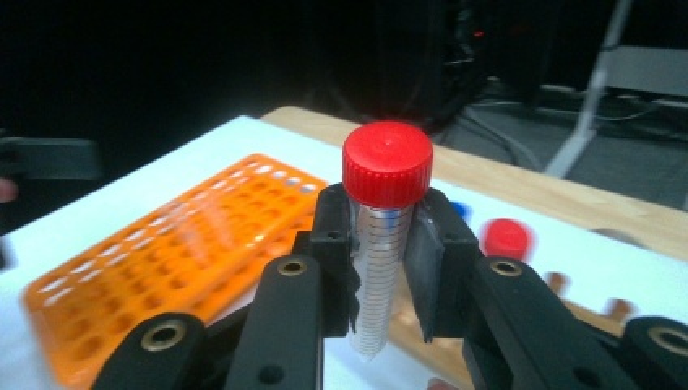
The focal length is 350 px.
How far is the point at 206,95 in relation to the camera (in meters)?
1.240

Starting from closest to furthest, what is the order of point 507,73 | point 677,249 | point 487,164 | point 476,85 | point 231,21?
point 677,249
point 487,164
point 231,21
point 507,73
point 476,85

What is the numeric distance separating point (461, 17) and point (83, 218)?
6.062 ft

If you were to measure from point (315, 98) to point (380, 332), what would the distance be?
5.217 ft

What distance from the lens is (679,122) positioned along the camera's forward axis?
151.5cm

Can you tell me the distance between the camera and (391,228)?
0.079m

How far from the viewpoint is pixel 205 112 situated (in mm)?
1244

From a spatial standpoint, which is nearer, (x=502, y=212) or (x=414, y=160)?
(x=414, y=160)

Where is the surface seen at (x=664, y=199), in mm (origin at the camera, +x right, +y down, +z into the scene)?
(1095, 16, 1194)

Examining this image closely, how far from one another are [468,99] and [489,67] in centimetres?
25.6

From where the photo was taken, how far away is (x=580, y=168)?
53.97 inches

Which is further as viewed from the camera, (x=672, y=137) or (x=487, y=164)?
(x=672, y=137)

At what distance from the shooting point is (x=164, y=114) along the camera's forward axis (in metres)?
1.107

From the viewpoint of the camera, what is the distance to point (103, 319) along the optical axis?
24.5cm

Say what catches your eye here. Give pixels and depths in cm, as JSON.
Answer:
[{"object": "conical tube", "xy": [380, 275], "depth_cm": 9.5}]

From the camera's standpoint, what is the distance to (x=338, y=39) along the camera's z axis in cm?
149.7

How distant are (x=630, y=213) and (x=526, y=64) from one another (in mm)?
1417

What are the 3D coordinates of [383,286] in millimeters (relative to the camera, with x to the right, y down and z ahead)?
(11, 26, 99)
